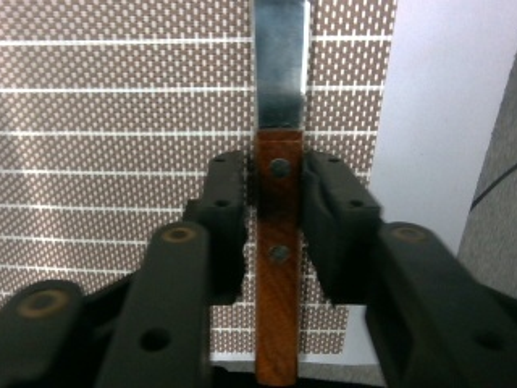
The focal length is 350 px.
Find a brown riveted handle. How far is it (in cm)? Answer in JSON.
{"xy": [278, 143], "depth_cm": 9.2}
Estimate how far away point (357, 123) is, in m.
0.109
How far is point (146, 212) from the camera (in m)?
0.125
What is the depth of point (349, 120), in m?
0.109
